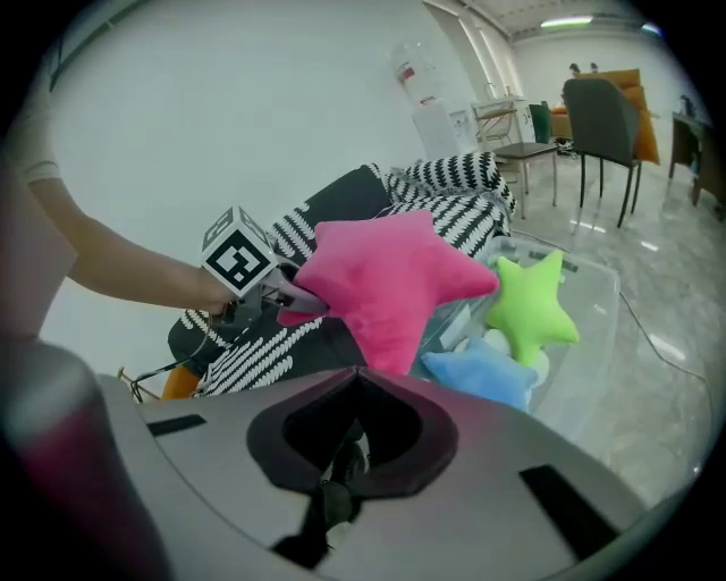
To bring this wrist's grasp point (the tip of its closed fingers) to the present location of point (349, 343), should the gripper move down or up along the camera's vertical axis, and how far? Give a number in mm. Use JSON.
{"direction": "down", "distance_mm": 86}

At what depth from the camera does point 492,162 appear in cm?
45.2

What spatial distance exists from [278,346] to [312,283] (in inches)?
15.27

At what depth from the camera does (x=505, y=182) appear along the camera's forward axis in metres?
0.475

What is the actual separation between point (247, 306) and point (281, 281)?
0.180 ft

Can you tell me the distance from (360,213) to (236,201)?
62.9cm

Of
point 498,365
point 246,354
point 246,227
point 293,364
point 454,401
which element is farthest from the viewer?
point 246,354

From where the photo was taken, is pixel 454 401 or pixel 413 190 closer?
pixel 454 401

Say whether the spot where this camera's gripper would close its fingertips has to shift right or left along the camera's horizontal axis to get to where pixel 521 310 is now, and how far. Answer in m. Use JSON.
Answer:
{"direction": "right", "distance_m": 0.484}

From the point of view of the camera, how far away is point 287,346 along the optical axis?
506 millimetres

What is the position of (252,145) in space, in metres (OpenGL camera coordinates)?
(-0.519, 0.691, -0.626)

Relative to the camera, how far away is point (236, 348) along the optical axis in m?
0.693

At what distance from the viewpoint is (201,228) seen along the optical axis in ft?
2.103

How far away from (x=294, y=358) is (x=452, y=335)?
0.499 metres

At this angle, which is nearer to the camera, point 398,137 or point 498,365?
point 498,365

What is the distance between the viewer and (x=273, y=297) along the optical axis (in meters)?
0.219

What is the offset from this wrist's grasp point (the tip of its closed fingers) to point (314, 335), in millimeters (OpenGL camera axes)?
(-122, -82, -380)

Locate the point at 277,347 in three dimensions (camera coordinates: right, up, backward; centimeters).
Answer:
(-26.9, -19.4, -52.6)

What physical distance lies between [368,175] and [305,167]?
13.45 inches

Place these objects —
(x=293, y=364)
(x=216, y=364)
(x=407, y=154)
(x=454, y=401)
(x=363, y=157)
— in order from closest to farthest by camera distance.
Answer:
(x=454, y=401)
(x=293, y=364)
(x=216, y=364)
(x=363, y=157)
(x=407, y=154)

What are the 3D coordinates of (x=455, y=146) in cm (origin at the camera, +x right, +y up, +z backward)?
(64.1, 95.0, -89.6)

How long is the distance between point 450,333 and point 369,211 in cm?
72.8

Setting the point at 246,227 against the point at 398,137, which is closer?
the point at 246,227

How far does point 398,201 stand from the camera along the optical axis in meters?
0.906

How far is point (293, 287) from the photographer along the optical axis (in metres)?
0.234

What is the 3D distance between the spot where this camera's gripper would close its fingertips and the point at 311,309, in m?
0.165

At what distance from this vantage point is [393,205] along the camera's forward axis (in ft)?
3.046
